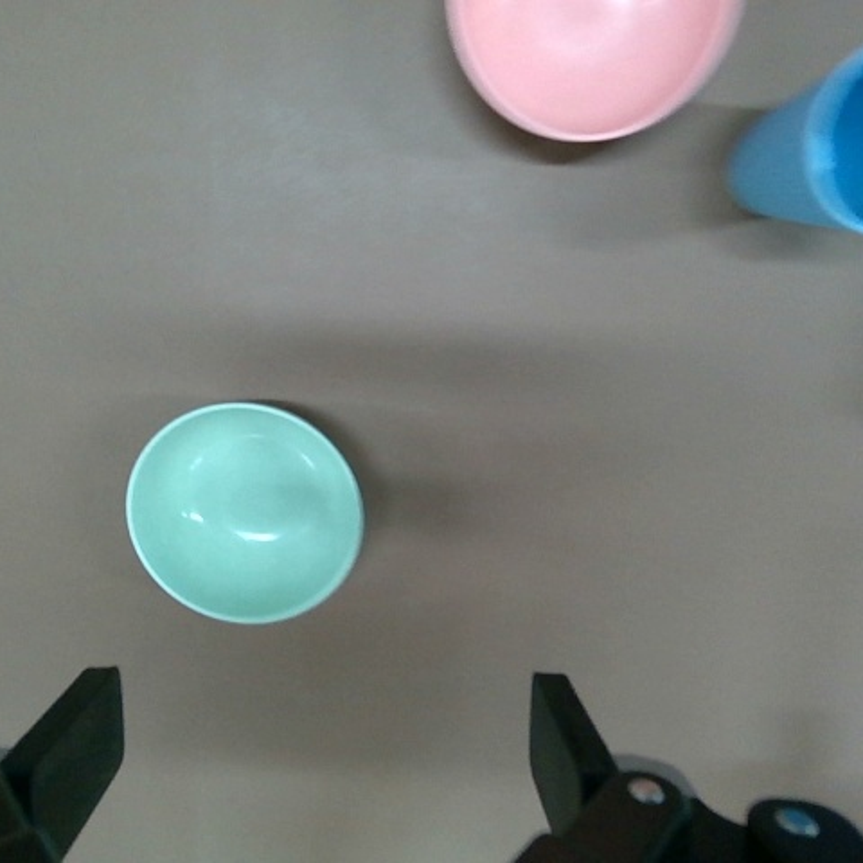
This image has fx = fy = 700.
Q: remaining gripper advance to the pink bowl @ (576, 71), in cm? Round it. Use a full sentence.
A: Along the tool axis, the pink bowl @ (576, 71) sits beyond the tool tip by 23 cm.
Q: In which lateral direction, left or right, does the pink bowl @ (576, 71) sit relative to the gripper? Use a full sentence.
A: For alignment with the pink bowl @ (576, 71), the direction of travel is right.
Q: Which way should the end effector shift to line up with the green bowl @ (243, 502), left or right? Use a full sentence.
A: With respect to the fingers, the green bowl @ (243, 502) is located on the left.
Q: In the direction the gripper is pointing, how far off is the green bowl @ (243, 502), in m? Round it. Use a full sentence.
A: To be level with the green bowl @ (243, 502), the gripper must still advance 0.28 m.
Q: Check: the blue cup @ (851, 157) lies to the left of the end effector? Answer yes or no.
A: No.
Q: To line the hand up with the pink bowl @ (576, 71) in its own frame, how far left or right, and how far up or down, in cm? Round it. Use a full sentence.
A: The alignment correction needed for the pink bowl @ (576, 71) in the gripper's frame is 12 cm to the right and 23 cm up.
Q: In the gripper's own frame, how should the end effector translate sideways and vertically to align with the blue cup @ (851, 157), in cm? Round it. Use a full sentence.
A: To center the blue cup @ (851, 157) on the tool axis, the gripper moves 27 cm to the right and 18 cm up.
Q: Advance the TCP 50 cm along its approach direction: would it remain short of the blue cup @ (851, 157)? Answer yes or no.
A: No.
